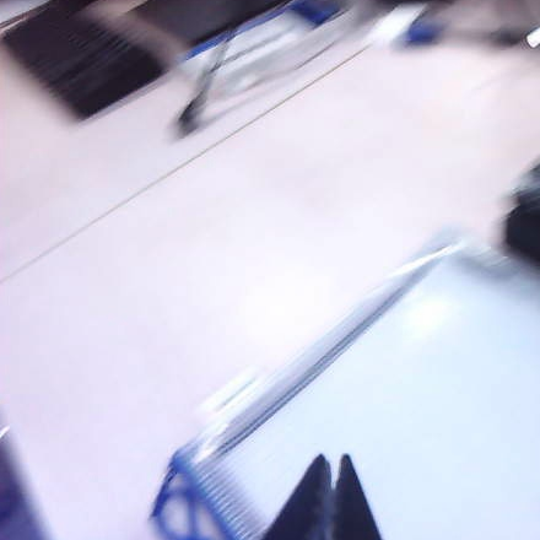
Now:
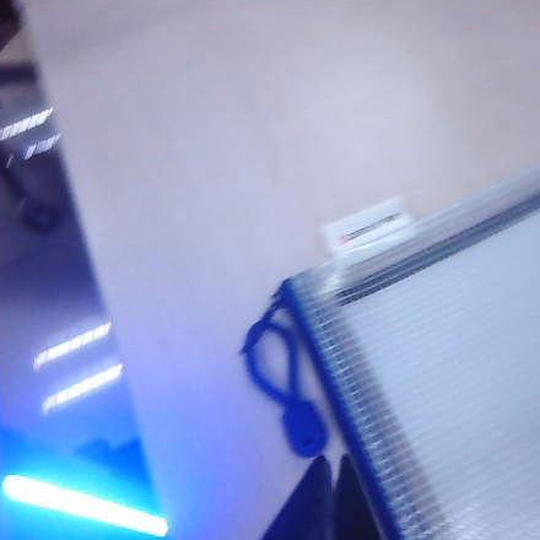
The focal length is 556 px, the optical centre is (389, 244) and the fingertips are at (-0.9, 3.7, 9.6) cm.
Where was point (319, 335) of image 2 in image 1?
[206, 485]
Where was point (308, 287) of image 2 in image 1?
[193, 452]
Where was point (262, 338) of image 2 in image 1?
[167, 504]
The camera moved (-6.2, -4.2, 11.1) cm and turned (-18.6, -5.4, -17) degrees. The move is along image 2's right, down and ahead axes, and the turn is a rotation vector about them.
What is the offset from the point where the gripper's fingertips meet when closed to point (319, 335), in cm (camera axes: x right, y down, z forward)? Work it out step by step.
Same point in image 1: (206, 485)
Lens distortion: small
With the camera's turn undone = (206, 485) rotated by (18.6, 5.4, 17) degrees = (241, 240)
Parallax in y = 240 − 335 = -95 px
Pixels from centre = 240 − 244 = -4 px
Depth = (focal length × move down − pixels from centre × move ahead) ÷ parallax = (556 × (-4.2) − (-4) × 11.1) ÷ (-95) = (-2335.2 − (-44.4)) ÷ (-95) = -2290.8 ÷ (-95) = 24.1 cm
Right of the camera = (x − centre x) × depth ÷ focal length = (319 − 389) × 24.1 ÷ 556 = -3.0 cm
Down from the camera = (y − centre y) × depth ÷ focal length = (335 − 244) × 24.1 ÷ 556 = 3.9 cm
Offset = (right, down, depth) − fingertips = (-3.0, 3.9, 24.1) − (-0.9, 3.7, 9.6) = (-2.1, 0.2, 14.5) cm
Between the fingers? no
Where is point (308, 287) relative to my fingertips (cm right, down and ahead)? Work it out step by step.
Same point in image 1: (193, 452)
Lens distortion: small
With the camera's turn undone = (193, 452) rotated by (18.6, 5.4, 17) degrees = (235, 209)
Parallax in y = 209 − 287 = -78 px
Pixels from centre = 209 − 244 = -35 px
Depth = (focal length × move down − pixels from centre × move ahead) ÷ parallax = (556 × (-4.2) − (-35) × 11.1) ÷ (-78) = (-2335.2 − (-388.5)) ÷ (-78) = -1946.7 ÷ (-78) = 25.0 cm
Right of the camera = (x − centre x) × depth ÷ focal length = (308 − 389) × 25.0 ÷ 556 = -3.6 cm
Down from the camera = (y − centre y) × depth ÷ focal length = (287 − 244) × 25.0 ÷ 556 = 1.9 cm
Offset = (right, down, depth) − fingertips = (-3.6, 1.9, 25.0) − (-0.9, 3.7, 9.6) = (-2.7, -1.8, 15.4) cm
Between the fingers? no
